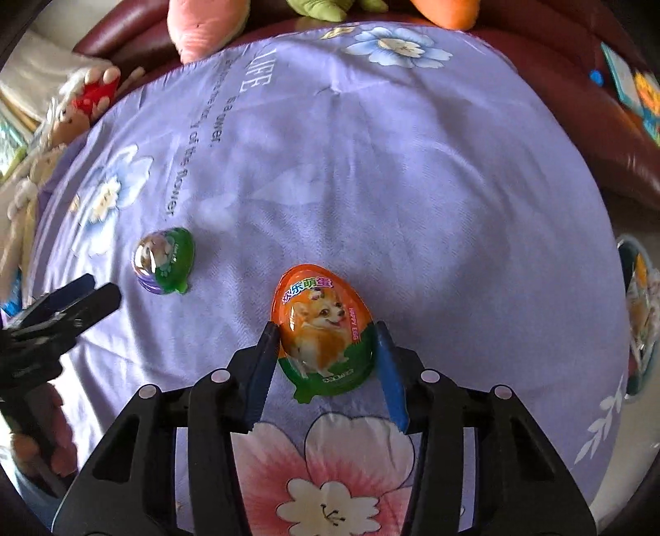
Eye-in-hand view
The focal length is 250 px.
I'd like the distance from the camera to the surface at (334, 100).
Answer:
19.3cm.
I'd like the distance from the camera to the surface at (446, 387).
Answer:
6.8cm.
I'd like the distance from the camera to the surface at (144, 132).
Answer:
24.9cm.
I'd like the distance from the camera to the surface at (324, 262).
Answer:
14.8cm.
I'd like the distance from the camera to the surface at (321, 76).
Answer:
21.0cm.
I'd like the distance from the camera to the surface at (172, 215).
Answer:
18.3cm.
